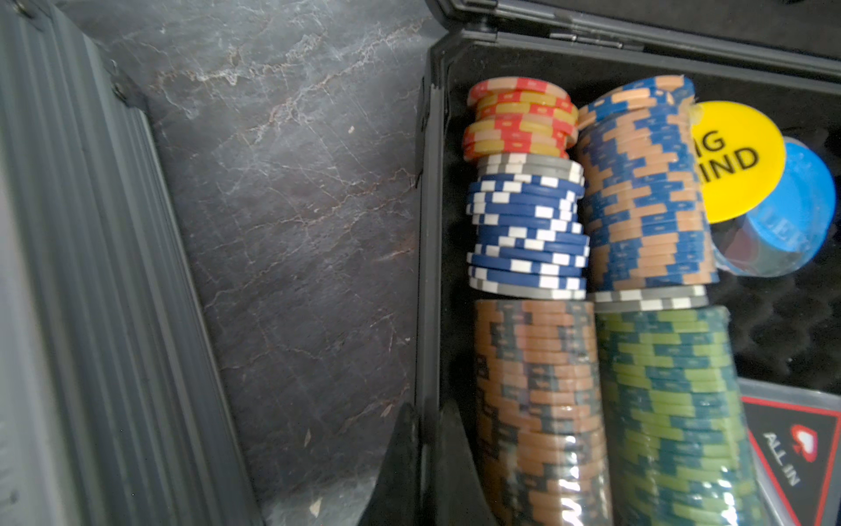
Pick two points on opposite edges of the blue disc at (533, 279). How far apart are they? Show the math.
True size ≈ 3.6 cm
Edge pixels: (468, 273), (585, 285)
Apparent size = sqrt((585 - 468)^2 + (285 - 273)^2) = 118 px
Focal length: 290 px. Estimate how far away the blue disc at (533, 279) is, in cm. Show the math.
Distance = focal length * true size / apparent size = 290 * 3.6 / 118 = 8.8 cm
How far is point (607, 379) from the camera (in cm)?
9.9
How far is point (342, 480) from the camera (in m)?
0.118
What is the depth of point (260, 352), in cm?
12.3
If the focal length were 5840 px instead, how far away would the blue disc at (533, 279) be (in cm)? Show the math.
Distance = focal length * true size / apparent size = 5840 * 3.6 / 118 = 178.2 cm
